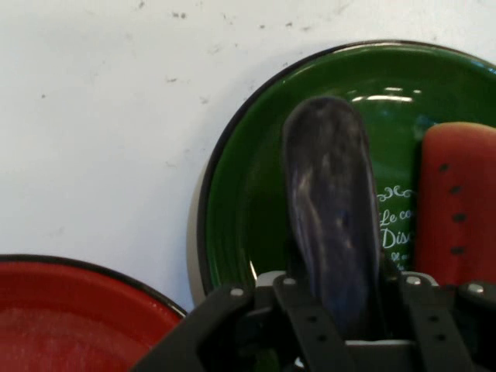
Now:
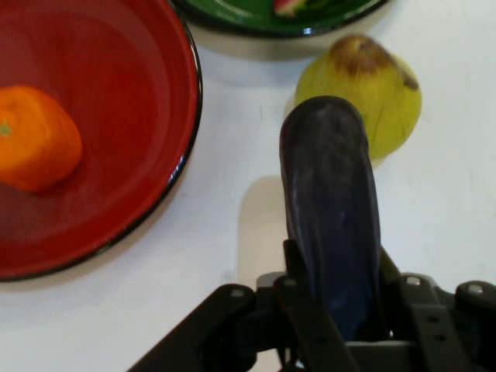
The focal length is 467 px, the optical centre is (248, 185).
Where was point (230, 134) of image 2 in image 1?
out of view
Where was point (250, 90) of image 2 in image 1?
out of view
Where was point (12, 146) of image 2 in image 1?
out of view
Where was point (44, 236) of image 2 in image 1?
out of view
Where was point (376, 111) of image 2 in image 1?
out of view
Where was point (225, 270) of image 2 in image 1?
out of view
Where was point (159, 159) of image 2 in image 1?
out of view
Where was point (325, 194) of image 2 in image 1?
moved
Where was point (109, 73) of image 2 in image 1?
out of view
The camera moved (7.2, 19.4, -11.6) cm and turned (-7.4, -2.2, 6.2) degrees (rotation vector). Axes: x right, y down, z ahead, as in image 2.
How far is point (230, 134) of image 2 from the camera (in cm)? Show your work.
Same point in image 1: out of view, so can't triangulate
Estimated depth ≈ 33.6 cm
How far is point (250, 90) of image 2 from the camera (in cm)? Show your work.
Same point in image 1: out of view, so can't triangulate
Estimated depth ≈ 34.5 cm
